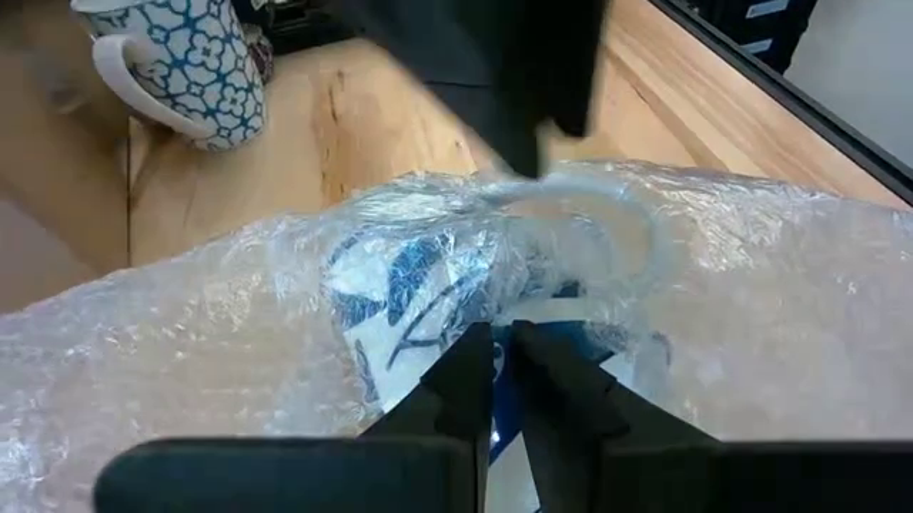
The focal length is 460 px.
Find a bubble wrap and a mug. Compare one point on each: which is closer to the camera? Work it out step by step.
Bubble wrap: at (743, 271), depth ≈ 21.4 cm
Mug: at (173, 59), depth ≈ 26.9 cm
Comparison: 21.4 < 26.9
Closer to the camera: bubble wrap
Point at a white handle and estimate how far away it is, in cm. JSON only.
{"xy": [109, 49], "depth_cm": 24.3}
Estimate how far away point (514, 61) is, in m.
0.098
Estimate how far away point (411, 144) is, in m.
0.313
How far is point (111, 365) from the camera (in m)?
0.202
